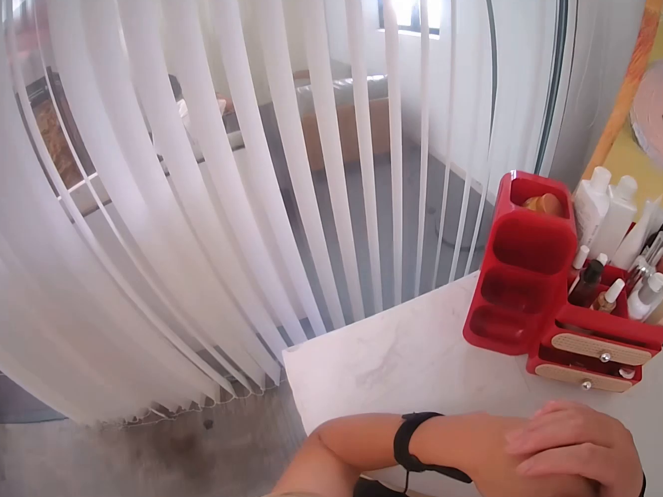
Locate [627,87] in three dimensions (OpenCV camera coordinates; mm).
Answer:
(878, -510, 489)

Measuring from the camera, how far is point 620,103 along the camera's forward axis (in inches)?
20.63

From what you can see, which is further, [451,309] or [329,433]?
[451,309]

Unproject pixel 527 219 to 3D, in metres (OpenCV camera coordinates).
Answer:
(0.247, -0.038, 0.328)

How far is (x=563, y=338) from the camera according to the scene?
33.2cm

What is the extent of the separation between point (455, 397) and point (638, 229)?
394 mm

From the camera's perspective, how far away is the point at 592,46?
0.60m

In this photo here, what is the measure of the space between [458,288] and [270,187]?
47.7 cm

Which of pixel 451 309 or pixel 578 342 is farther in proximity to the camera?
pixel 451 309

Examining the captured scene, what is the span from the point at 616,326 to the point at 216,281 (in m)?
0.90

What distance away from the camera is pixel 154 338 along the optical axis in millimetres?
858

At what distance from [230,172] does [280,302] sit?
47.4cm

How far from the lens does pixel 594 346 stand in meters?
0.30

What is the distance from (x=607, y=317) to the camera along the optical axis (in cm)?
28.2

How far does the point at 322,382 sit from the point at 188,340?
29.02 inches

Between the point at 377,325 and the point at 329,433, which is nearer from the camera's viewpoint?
the point at 329,433

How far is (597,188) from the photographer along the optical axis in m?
0.30

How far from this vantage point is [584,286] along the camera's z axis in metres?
0.29

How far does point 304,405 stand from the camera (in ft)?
1.52

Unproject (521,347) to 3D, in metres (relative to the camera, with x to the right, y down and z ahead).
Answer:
(0.316, 0.170, 0.424)

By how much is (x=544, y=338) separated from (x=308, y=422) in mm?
393
